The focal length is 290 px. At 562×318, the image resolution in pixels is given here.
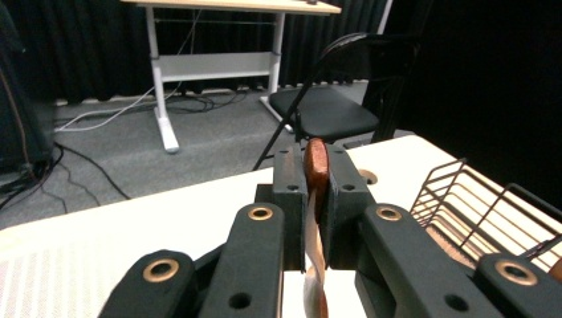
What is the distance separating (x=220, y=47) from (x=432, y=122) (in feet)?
4.560

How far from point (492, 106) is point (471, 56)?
0.241 metres

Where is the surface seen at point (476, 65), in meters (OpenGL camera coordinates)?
(0.861, 0.414, -1.259)

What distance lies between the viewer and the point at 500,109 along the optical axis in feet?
4.016

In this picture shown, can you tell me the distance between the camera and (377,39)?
837 mm

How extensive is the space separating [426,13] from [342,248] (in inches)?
59.70

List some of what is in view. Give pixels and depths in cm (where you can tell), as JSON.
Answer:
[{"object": "spoon", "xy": [317, 164], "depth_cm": 9.0}, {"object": "black folding chair", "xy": [330, 110], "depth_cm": 116.2}, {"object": "rack", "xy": [477, 212]}]

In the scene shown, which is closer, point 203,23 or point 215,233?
point 215,233

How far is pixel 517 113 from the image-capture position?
1174 millimetres

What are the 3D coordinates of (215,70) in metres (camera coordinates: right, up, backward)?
(-0.415, 0.559, -1.815)

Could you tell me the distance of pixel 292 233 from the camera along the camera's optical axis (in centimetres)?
8.0

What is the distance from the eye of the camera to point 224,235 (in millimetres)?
394

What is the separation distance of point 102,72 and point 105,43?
181mm

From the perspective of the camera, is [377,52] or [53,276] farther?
[377,52]

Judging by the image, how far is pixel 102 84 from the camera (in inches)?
71.14

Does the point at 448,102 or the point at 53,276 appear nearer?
the point at 53,276

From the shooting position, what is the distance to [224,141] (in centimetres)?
170.1

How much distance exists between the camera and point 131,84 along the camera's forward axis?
6.220ft
